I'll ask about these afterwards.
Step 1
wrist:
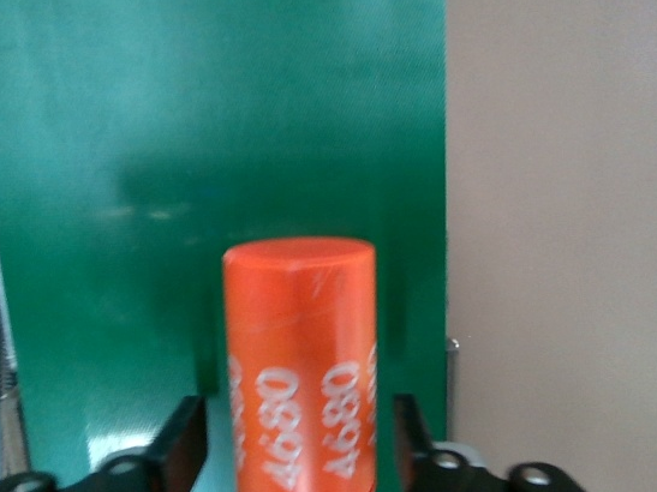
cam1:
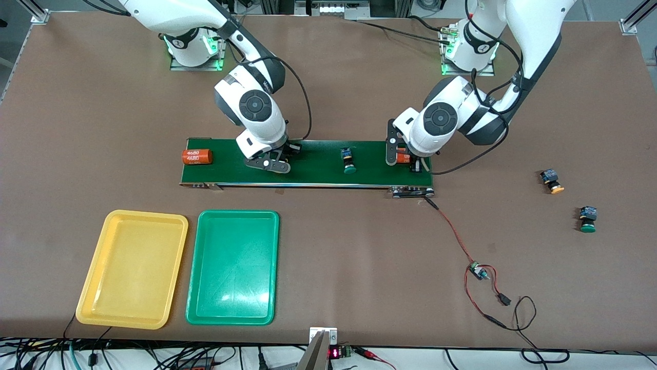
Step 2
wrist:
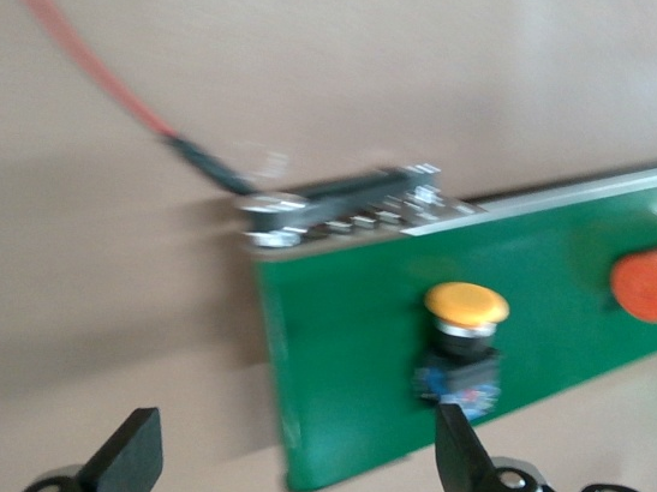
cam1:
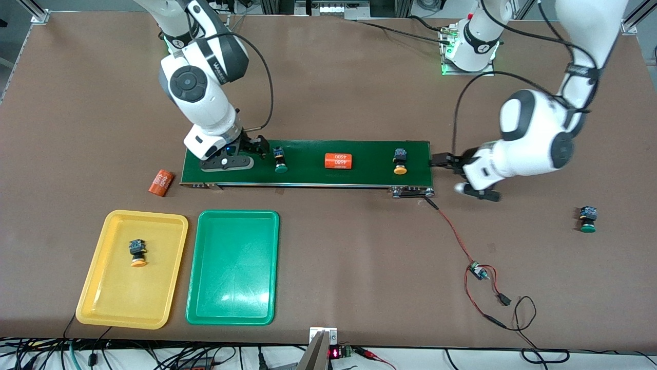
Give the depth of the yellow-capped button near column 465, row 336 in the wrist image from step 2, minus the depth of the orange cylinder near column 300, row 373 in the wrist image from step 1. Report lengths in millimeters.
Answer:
146 mm
